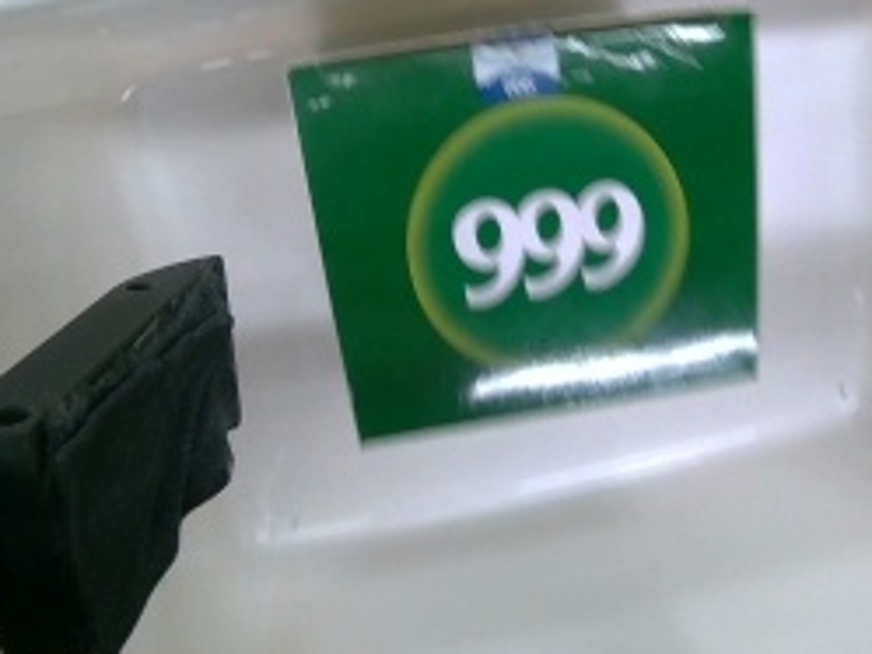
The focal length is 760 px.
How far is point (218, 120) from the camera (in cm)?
20.4
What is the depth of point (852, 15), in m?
0.221
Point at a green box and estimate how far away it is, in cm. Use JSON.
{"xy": [534, 162], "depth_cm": 13.9}
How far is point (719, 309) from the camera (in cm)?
15.3
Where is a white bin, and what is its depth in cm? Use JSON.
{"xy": [26, 141], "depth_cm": 20.0}
